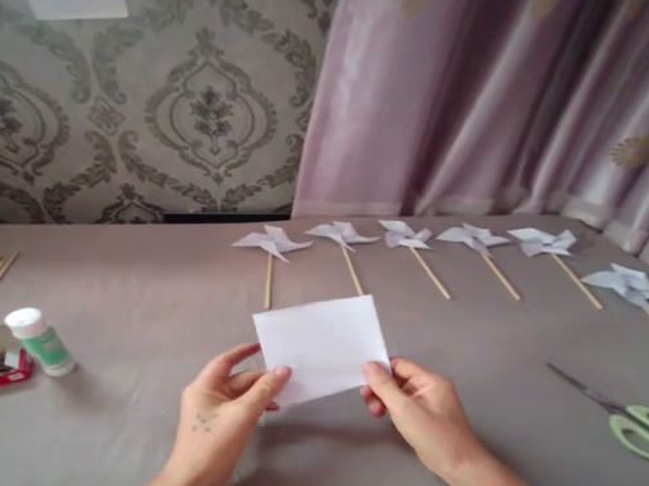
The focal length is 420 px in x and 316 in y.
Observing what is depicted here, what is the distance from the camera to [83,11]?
0.600 metres

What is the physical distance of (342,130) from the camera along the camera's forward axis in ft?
2.233

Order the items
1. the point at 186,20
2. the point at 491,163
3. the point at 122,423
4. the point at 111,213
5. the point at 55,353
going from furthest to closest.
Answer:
the point at 111,213 > the point at 491,163 > the point at 186,20 > the point at 55,353 > the point at 122,423

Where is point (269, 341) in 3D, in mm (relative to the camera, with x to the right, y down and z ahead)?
(-46, 109, 332)

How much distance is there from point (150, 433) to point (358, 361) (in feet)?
0.656

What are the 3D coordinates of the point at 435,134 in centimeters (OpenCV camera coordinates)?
(18.7, -24.3, 77.7)

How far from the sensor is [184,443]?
258 millimetres

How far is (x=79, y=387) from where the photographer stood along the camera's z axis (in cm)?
36.8

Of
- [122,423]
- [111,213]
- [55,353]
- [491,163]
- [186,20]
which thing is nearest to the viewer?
[122,423]

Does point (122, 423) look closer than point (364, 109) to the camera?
Yes

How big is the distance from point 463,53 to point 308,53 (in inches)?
9.04

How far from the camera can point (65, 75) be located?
65.7 centimetres

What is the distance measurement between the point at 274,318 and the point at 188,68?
0.586 metres

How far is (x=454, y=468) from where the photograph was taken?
0.276m

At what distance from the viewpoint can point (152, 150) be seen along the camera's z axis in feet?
2.469

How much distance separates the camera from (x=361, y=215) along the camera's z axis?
79.9 centimetres

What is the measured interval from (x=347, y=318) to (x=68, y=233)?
554 millimetres

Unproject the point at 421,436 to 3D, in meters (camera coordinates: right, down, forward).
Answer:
(0.070, 0.186, 0.290)

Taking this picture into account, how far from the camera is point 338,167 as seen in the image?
72.4 cm

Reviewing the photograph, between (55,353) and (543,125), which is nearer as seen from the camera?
(55,353)

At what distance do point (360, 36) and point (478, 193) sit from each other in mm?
409

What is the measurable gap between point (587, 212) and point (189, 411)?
87.4 cm

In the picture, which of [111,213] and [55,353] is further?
[111,213]
